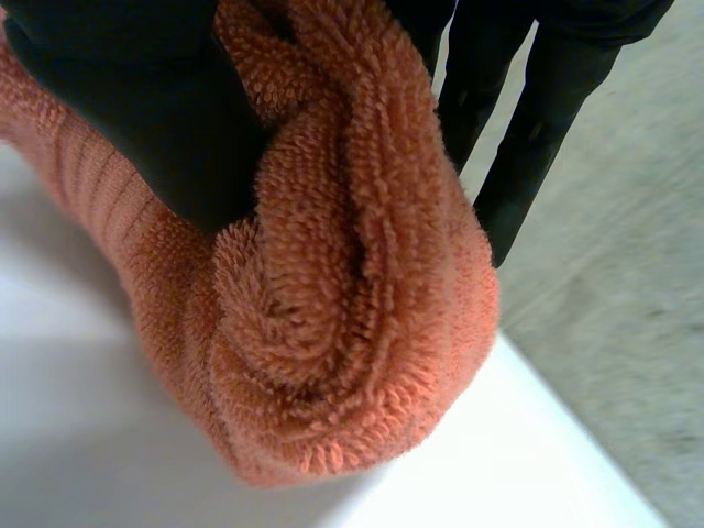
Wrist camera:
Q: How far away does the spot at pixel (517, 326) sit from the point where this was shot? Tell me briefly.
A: That's 0.581 m.
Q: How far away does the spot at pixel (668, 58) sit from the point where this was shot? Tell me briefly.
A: That's 0.534 m.
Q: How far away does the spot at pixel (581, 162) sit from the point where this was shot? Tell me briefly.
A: That's 0.571 m.
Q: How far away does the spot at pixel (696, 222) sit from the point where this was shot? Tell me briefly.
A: That's 0.488 m.
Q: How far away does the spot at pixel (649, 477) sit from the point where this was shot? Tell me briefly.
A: That's 0.472 m.
